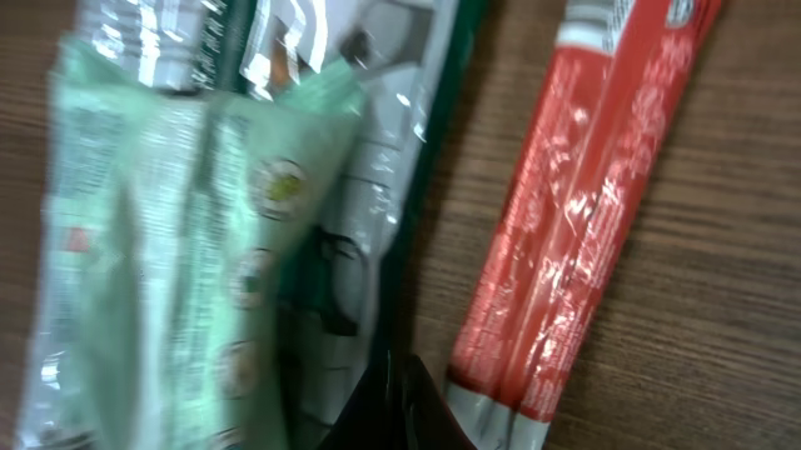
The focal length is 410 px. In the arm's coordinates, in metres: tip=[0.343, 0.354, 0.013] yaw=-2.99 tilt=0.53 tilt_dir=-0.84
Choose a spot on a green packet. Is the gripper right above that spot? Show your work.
Green packet: pixel (193, 176)
Going straight down, the gripper lands at: (417, 349)
Error right in the image ≈ -0.036 m
Error up in the image ≈ 0.044 m
Image right, in the arm's axes = (cos(yaw), sin(yaw)) = (cos(-2.99), sin(-2.99)) = (-0.989, -0.151)
Image up, in the arm's axes = (-sin(yaw), cos(yaw)) = (0.151, -0.989)
Move = error right × image right + error up × image up = -0.036 × (-0.989, -0.151) + 0.044 × (0.151, -0.989) = (0.042, -0.038) m
New position = tip + move = (0.343, 0.354) + (0.042, -0.038) = (0.385, 0.316) m
Distance to move = √(0.042² + (-0.038)²) = 0.057 m
Lined up (within 0.02 m)? 0.057 ≥ 0.02, so no
